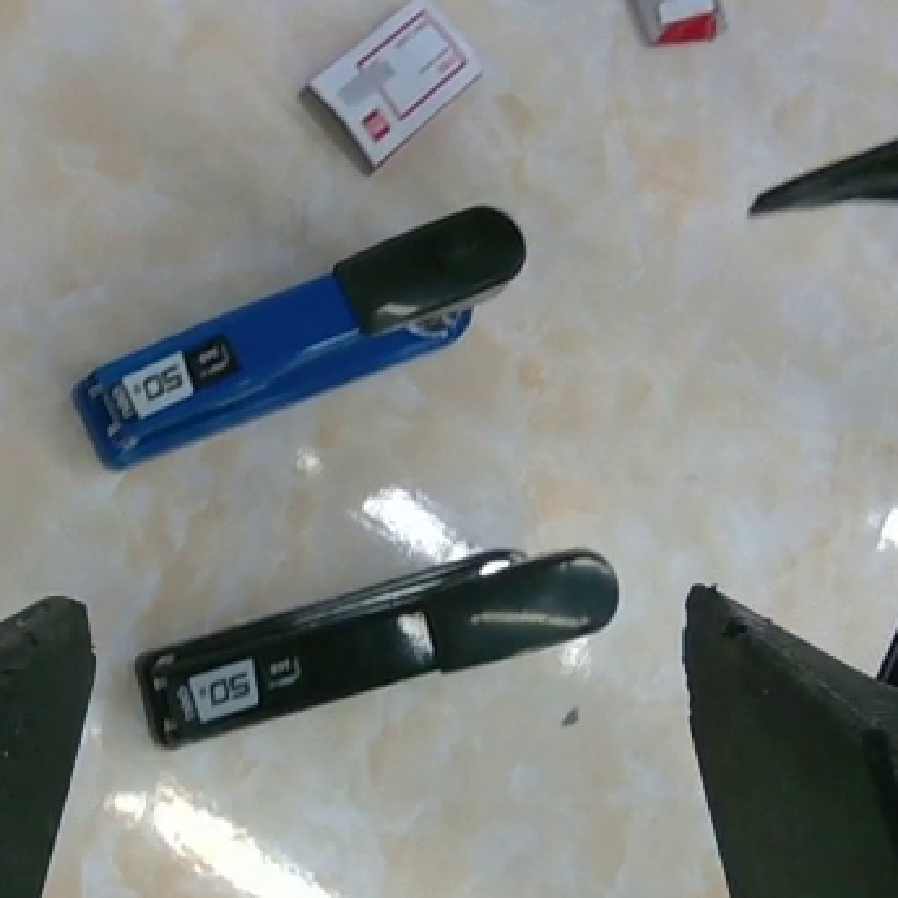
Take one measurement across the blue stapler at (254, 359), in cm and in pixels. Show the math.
Real span ≈ 15.2 cm
Edges: (89, 429), (523, 248)
Apparent span = √((523 − 89)² + (429 − 248)²) = 470 px
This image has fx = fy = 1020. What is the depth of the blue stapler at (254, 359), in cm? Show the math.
Depth = focal length × real span / apparent span = 1020 × 15.2 / 470 = 33.0 cm
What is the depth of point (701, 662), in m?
0.139
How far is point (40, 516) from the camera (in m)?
0.326
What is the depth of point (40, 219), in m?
0.341
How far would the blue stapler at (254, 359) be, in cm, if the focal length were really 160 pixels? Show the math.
Depth = focal length × real span / apparent span = 160 × 15.2 / 470 = 5.2 cm
